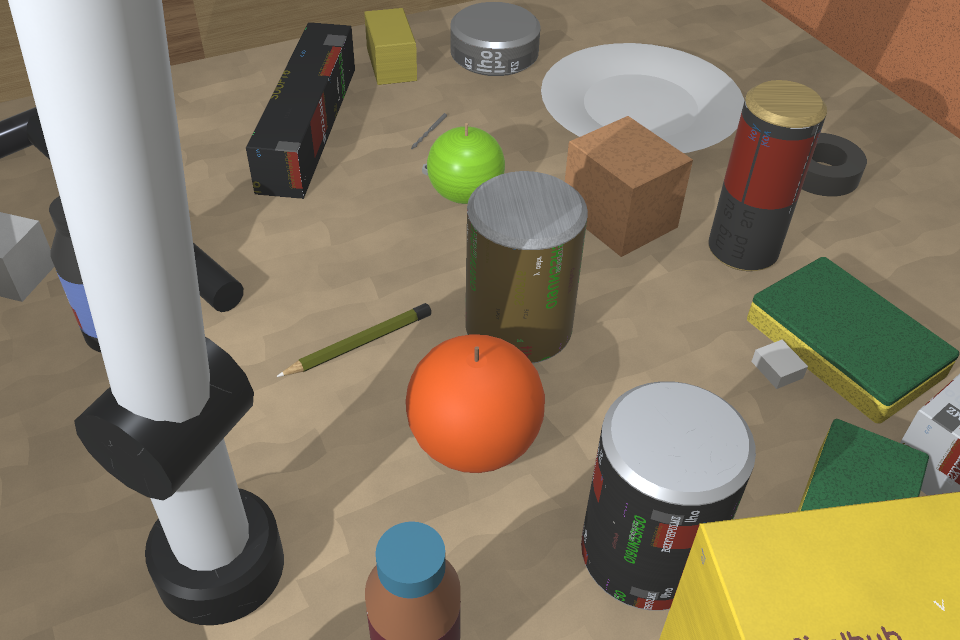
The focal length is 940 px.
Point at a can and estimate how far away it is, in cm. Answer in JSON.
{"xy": [524, 261], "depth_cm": 55.5}
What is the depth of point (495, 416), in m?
0.515
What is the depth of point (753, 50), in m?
0.921
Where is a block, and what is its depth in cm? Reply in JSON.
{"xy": [779, 364], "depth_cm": 61.6}
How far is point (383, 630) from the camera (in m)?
0.417
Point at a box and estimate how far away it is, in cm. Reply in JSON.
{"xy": [628, 183], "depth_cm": 66.0}
